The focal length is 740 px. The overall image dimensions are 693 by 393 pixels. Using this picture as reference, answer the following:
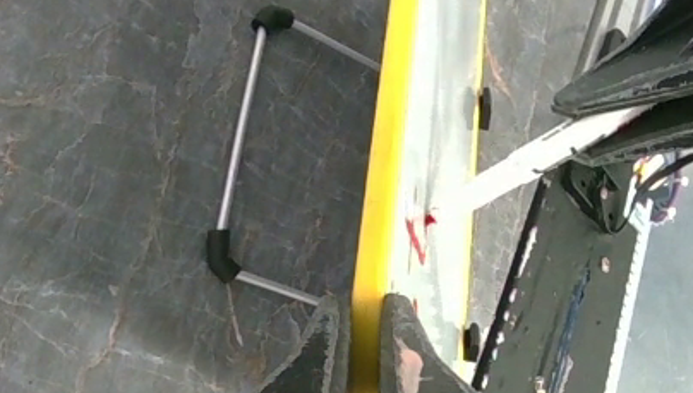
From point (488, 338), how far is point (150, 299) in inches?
8.95

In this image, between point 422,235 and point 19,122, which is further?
point 19,122

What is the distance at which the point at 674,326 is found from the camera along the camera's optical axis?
0.618 metres

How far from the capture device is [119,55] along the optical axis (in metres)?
0.349

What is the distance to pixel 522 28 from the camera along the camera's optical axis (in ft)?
1.904

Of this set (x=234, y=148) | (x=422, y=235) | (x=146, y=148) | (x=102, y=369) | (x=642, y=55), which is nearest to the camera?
(x=422, y=235)

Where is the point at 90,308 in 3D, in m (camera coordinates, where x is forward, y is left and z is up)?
(0.311, 0.107, -0.047)

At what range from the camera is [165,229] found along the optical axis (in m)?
0.342

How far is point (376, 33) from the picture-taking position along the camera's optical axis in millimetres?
467

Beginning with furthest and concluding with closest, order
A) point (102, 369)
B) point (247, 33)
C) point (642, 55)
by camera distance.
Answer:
point (247, 33) > point (102, 369) > point (642, 55)

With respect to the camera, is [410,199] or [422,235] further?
[422,235]

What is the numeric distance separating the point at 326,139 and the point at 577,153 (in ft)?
0.719

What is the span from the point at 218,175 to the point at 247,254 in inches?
1.63

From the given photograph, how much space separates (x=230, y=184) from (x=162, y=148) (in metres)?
0.038

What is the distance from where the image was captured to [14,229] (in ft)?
0.985

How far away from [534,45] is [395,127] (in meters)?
0.461

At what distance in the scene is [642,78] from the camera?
0.205 m

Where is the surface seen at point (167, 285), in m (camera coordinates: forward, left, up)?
(0.335, 0.080, -0.040)

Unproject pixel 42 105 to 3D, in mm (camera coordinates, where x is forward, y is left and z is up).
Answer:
(320, 129, 38)

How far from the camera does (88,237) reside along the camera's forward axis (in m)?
0.318

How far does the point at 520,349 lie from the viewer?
482mm

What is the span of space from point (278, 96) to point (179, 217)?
0.307ft

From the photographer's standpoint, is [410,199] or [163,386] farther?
[163,386]
